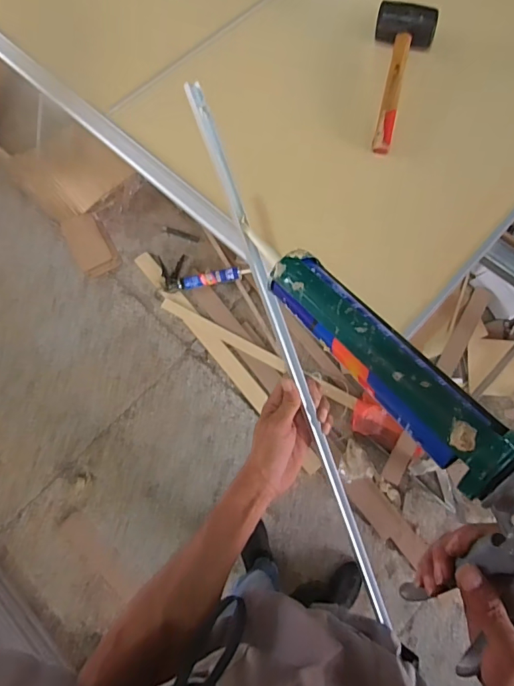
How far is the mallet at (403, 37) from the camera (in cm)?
77.7
